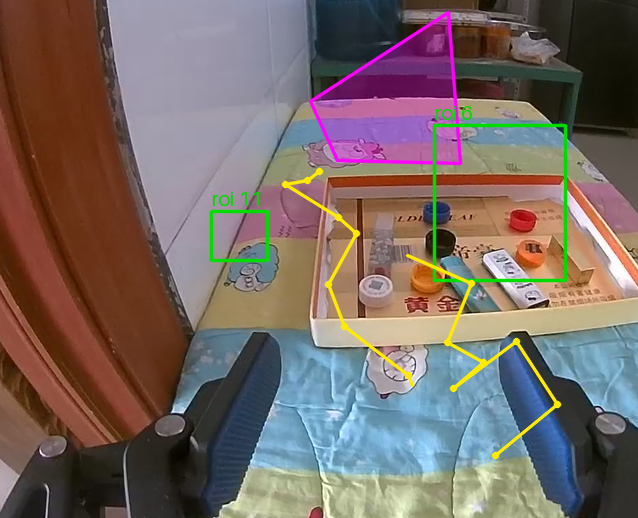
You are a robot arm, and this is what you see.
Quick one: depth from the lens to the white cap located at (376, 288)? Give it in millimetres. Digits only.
365
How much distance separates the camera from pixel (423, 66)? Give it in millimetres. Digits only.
1080
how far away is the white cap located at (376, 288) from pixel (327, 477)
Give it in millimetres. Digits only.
170
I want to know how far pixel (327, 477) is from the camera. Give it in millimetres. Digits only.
249
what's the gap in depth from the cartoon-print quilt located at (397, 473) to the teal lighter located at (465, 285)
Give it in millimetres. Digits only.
111
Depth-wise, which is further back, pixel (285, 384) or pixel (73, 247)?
pixel (285, 384)
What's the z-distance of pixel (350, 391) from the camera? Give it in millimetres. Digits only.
299
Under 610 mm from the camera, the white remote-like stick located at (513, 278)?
yes
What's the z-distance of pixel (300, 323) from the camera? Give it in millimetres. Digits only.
359
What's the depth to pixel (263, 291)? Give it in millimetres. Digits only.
395
